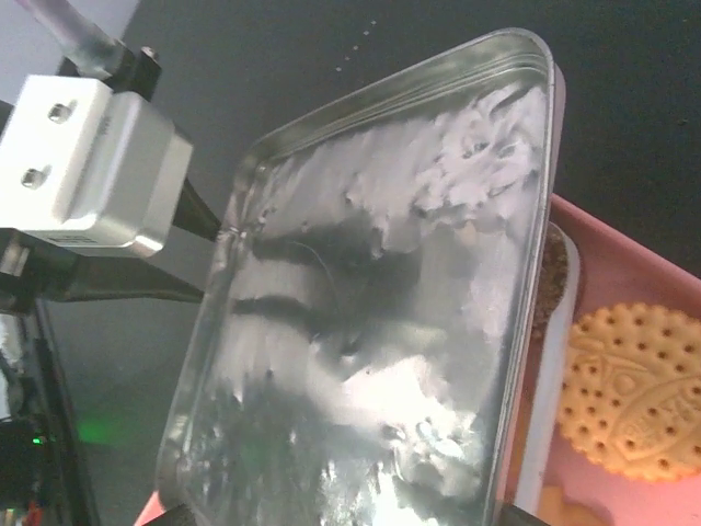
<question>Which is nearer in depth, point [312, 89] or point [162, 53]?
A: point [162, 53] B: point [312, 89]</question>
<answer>B: point [312, 89]</answer>
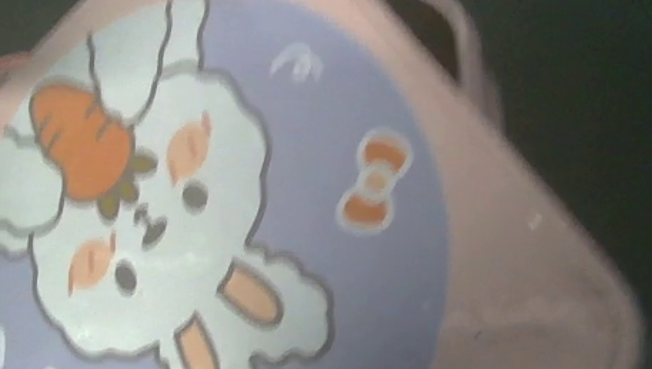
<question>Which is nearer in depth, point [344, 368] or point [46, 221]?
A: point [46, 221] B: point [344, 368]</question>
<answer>B: point [344, 368]</answer>
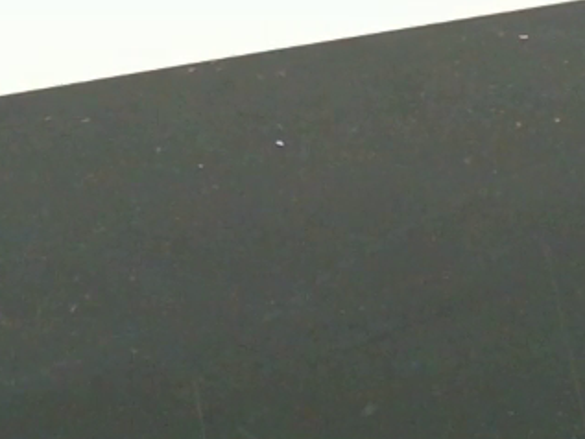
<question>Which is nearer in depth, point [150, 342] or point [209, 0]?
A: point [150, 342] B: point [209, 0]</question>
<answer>A: point [150, 342]</answer>
